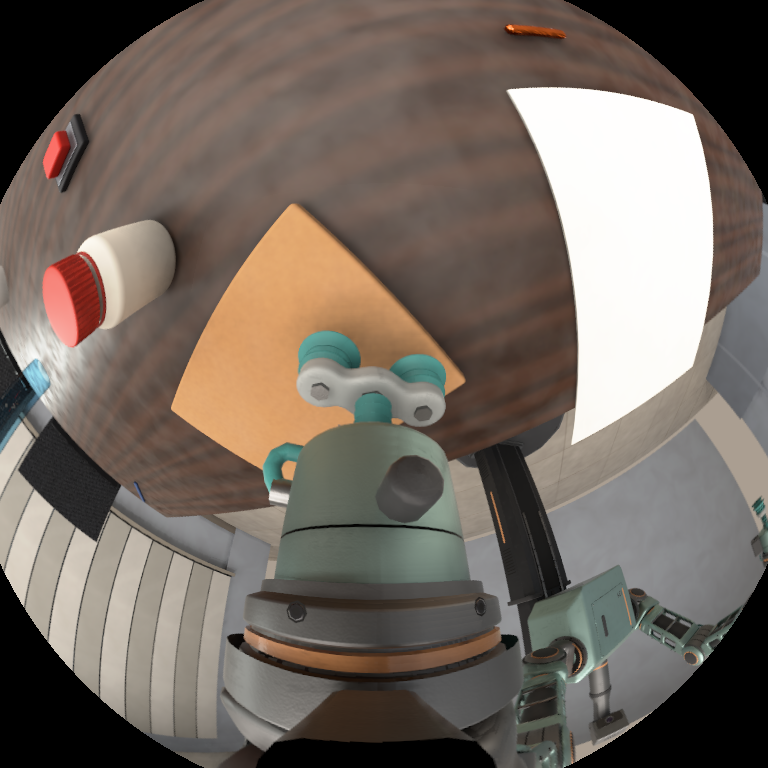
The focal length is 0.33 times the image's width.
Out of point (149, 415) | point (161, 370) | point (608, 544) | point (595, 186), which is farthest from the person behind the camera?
point (608, 544)

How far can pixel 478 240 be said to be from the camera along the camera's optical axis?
126 millimetres

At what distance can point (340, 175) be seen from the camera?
0.103m

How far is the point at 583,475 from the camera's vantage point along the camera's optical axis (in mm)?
1896

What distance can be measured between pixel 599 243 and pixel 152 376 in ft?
1.291

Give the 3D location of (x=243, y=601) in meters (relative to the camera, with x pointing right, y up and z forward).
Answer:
(-1.660, -2.570, 1.908)

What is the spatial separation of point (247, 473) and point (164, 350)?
178 mm

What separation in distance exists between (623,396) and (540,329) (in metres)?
0.179

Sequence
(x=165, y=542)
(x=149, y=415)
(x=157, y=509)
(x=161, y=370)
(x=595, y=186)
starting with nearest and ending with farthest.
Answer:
(x=595, y=186) < (x=161, y=370) < (x=149, y=415) < (x=157, y=509) < (x=165, y=542)

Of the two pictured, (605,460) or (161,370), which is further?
(605,460)

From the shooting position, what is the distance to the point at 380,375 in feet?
0.354

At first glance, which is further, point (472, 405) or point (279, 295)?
point (472, 405)

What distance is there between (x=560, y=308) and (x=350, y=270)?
14.9 centimetres

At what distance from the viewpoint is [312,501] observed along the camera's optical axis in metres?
0.053

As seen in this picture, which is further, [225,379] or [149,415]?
[149,415]

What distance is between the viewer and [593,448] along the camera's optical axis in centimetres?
160.2

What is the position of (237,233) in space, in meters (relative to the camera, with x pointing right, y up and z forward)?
(-0.088, 0.090, 0.117)

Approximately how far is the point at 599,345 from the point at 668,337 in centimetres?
13.6

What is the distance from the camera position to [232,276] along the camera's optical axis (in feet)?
0.439

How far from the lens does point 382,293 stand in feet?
0.446

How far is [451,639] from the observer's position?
0.99 inches

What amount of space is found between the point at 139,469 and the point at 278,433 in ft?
1.289

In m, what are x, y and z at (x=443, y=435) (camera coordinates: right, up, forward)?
(0.055, -0.048, 0.228)
